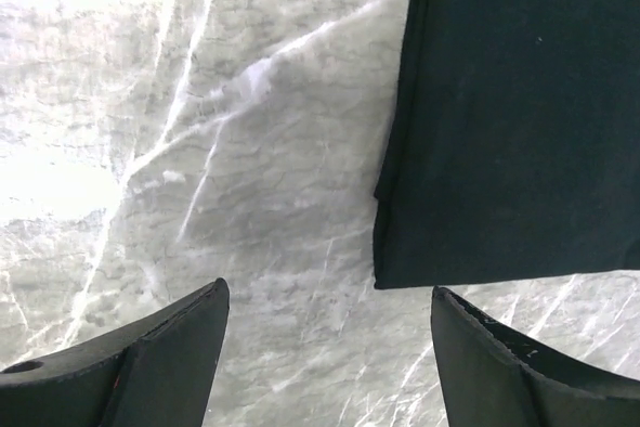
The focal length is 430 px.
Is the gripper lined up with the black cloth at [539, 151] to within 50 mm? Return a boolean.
False

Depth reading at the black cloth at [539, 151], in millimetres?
240

